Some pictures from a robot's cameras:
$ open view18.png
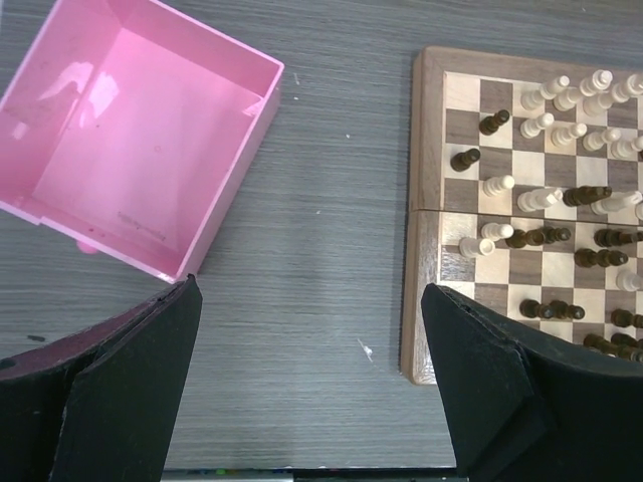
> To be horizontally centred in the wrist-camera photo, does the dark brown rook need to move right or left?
left
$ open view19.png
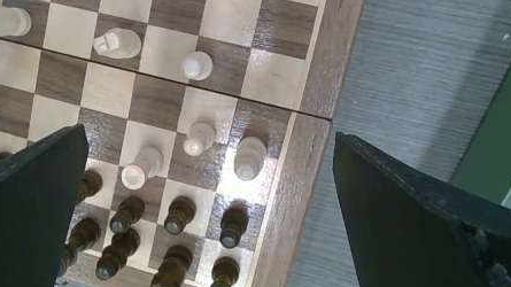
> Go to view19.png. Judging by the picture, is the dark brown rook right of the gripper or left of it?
left
